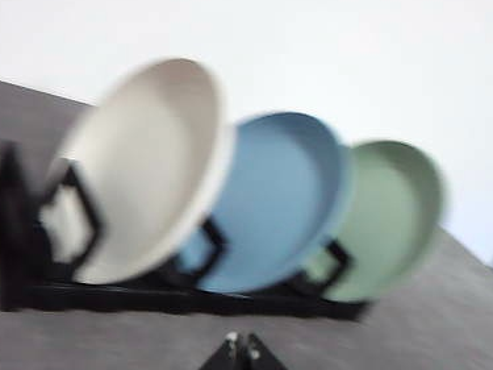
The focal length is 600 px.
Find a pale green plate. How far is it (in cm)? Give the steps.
Location: (388, 227)
Edge pixels: (375, 297), (403, 144)
Apparent size = √((403 - 375)² + (297 - 144)²) = 156 px
True size ≈ 17.7 cm
Depth = focal length · true size / apparent size = 600 · 17.7 / 156 = 68.1 cm
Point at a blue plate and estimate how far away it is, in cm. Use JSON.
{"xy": [283, 200], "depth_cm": 56.5}
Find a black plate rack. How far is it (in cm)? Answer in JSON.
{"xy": [32, 279], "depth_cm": 44.8}
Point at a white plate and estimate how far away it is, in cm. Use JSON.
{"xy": [151, 150], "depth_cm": 52.2}
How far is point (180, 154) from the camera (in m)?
0.494
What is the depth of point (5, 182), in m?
0.495
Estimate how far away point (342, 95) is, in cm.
107.4
